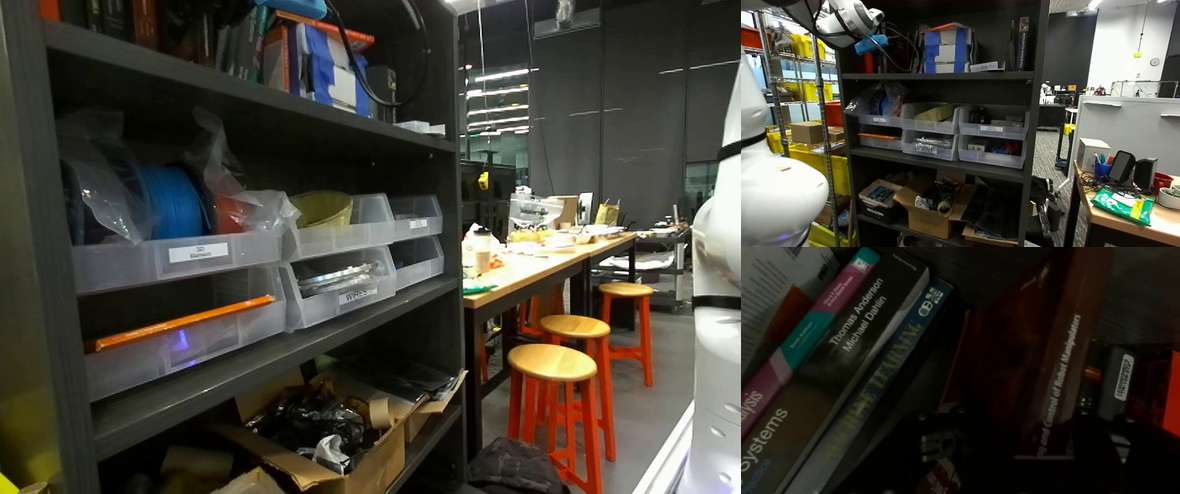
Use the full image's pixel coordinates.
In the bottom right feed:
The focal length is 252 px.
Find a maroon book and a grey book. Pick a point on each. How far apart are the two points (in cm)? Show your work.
Maroon book: at (1067, 360), depth ≈ 10.6 cm
Grey book: at (1112, 383), depth ≈ 23.7 cm
Difference across the image ≈ 9.9 cm
Depth difference = 23.7 - 10.6 = 13.1 cm
Total distance = √(difference across the image² + depth difference²) = √(9.9² + 13.1²) = 16.4 cm
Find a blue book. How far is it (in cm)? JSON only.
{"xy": [877, 383], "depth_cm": 19.9}
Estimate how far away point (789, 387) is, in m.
0.175
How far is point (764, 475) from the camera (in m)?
0.165
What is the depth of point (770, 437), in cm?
16.8
